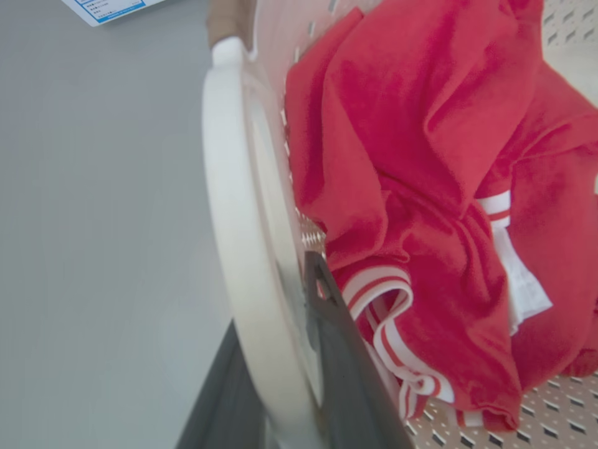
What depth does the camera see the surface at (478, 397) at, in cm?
about 13.2 cm
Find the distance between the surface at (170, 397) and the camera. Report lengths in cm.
about 22.9 cm
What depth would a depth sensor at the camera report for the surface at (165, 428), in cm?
about 22.9 cm
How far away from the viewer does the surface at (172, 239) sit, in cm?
about 22.4 cm
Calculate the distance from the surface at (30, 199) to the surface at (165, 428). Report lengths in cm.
about 20.5 cm
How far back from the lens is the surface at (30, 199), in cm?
about 23.0 cm
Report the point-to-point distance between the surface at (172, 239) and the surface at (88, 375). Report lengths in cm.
about 12.7 cm
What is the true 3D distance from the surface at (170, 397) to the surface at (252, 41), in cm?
about 24.9 cm
